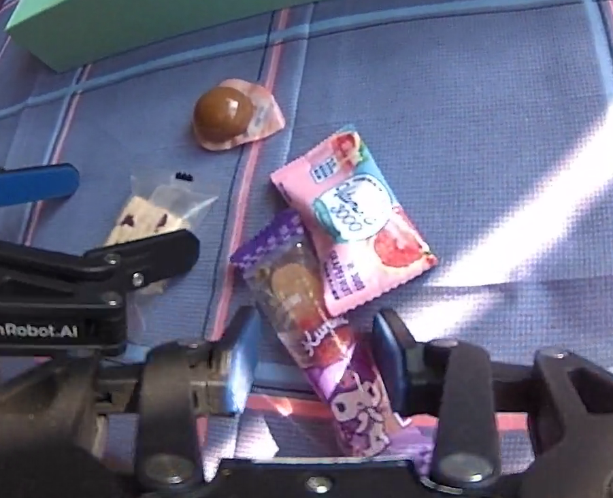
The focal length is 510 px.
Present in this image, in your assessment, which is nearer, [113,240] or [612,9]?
[612,9]

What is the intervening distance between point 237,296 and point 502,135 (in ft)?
0.41

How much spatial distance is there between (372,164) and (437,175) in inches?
0.99

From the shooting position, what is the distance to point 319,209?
7.26 inches

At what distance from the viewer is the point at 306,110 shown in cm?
22.2

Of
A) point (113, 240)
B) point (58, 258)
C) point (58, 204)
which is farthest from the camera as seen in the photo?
point (58, 204)

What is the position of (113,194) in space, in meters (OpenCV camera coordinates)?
(-0.103, -0.027, 0.257)

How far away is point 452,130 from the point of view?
18.9 cm

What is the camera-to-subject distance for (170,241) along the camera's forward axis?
0.20 metres

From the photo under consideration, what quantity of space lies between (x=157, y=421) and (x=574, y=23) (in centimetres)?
21.2

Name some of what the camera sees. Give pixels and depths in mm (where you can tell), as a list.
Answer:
- pink packet [354,222]: 178 mm
- chocolate ball candy [230,113]: 224 mm
- purple candy packet [330,349]: 167 mm
- clear-wrapped nougat [153,218]

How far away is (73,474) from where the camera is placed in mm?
54

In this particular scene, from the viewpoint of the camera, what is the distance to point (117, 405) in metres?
0.09

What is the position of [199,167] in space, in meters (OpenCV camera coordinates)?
(-0.052, -0.039, 0.237)

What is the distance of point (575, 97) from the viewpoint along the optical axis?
170 millimetres

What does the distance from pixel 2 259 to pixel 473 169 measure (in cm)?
17.6

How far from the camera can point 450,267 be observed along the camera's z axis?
17.3 cm

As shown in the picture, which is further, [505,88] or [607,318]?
[505,88]
